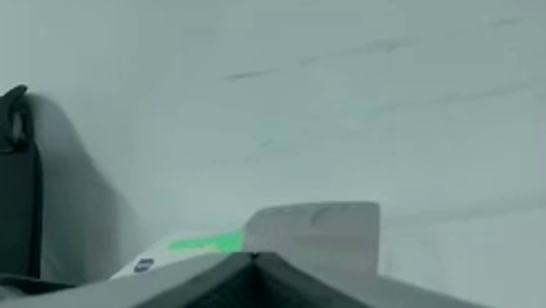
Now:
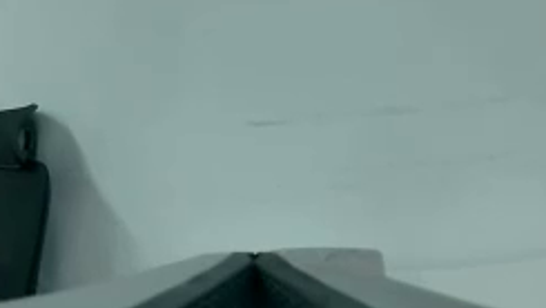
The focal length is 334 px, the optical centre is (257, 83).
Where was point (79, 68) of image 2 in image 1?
[62, 43]
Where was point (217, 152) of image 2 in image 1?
[201, 111]
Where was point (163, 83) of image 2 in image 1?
[142, 46]
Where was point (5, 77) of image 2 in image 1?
[0, 65]
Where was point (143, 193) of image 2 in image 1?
[135, 161]
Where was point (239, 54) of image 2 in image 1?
[213, 4]
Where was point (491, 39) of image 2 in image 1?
out of view
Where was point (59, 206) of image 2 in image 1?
[60, 184]
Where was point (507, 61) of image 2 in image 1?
out of view
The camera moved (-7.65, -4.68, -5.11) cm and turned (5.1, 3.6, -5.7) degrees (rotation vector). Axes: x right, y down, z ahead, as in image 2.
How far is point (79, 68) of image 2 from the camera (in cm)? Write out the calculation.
Match in image 1: (62, 43)
Lens distortion: too large to triangulate
Depth ≈ 82.4 cm
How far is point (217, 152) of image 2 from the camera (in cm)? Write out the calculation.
Match in image 1: (201, 111)
Lens distortion: small
Without the rotation = (201, 111) rotated by (-5.1, -3.6, 5.7) degrees = (174, 135)
Shift in x = 174 - 217 = -43 px
Pixels from centre = 174 - 257 = -83 px
Depth = (focal length × move right - pixels from centre × move ahead) / shift = (334 × (-7.65) - (-83) × (-5.11)) / (-43) = (-2555.1 - 424.13) / (-43) = -2979.23 / (-43) = 69.3 cm
